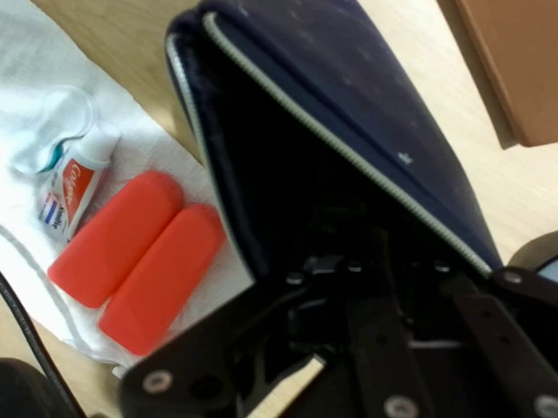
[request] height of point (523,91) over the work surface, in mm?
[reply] Approximately 35 mm.
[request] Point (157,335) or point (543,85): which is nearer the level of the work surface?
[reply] Point (157,335).
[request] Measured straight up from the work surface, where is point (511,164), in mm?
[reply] Approximately 0 mm.
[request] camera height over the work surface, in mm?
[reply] Approximately 249 mm.
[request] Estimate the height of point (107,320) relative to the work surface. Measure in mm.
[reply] Approximately 22 mm.
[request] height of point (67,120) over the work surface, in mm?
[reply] Approximately 16 mm.
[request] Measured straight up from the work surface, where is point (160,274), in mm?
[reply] Approximately 21 mm.
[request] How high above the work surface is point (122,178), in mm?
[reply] Approximately 0 mm.
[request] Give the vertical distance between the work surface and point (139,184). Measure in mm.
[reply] Approximately 16 mm.
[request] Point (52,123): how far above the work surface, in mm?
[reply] Approximately 17 mm.
